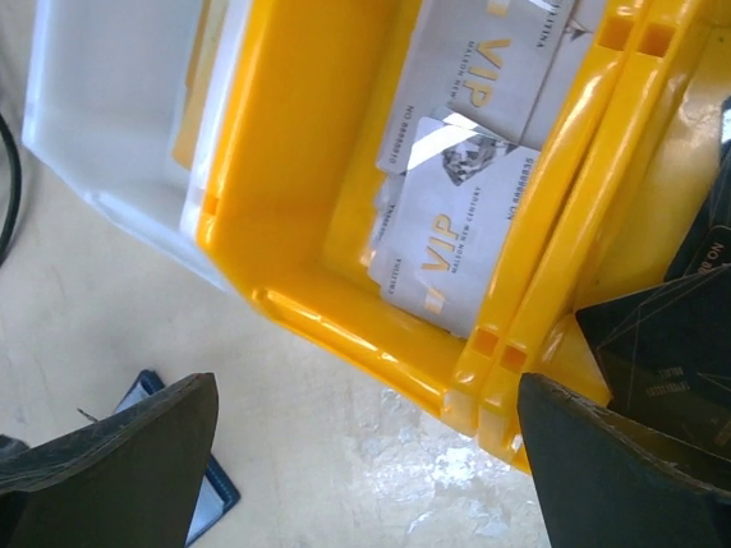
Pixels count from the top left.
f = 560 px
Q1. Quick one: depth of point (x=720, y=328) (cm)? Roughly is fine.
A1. Approx. 19 centimeters.

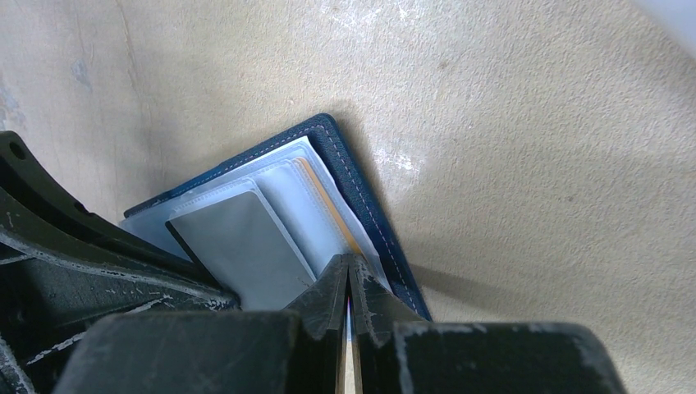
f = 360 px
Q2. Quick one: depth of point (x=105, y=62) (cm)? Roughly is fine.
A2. Approx. 19 centimeters.

